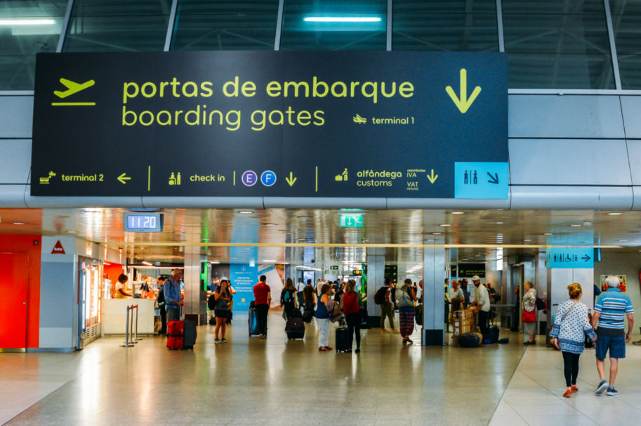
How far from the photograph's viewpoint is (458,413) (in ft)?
27.3

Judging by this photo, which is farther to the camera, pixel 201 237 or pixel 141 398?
pixel 201 237

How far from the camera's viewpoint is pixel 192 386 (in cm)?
1016

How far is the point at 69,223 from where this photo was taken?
1227cm

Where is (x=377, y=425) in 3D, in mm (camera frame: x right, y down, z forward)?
(655, 2447, 7672)

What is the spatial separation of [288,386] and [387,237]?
6000mm

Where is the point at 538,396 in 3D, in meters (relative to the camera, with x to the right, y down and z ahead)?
(3.16, 2.65, 9.63)

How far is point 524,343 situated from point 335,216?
361 inches

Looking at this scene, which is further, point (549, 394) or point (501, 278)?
point (501, 278)

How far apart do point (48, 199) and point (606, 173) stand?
7.81 metres

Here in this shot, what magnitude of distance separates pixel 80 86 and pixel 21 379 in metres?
4.91

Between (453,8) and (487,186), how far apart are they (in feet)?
11.3

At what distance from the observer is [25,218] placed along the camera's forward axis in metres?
11.3

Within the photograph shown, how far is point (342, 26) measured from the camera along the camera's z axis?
10.7 meters

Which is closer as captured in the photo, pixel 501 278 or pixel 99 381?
pixel 99 381

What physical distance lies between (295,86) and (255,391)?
4.44 meters

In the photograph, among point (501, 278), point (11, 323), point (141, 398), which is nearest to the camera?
point (141, 398)

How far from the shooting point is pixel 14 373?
37.7ft

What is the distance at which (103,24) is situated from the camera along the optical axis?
36.5 feet

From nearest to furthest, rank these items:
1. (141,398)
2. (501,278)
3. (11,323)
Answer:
(141,398), (11,323), (501,278)

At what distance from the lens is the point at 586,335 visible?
1002 cm

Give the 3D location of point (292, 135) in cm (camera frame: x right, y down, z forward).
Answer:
(-39, -107, 921)

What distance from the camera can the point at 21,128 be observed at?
378 inches
